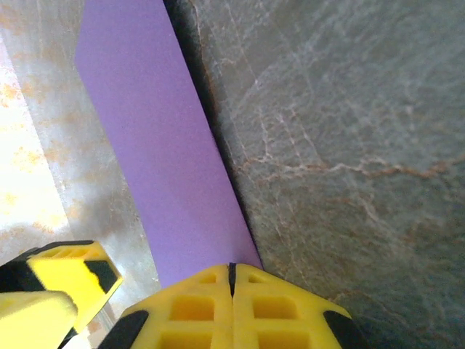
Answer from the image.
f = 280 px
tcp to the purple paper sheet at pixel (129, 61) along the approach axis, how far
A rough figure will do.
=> 5 centimetres
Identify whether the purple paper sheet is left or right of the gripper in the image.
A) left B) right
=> A
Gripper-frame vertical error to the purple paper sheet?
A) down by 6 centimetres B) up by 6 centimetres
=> B
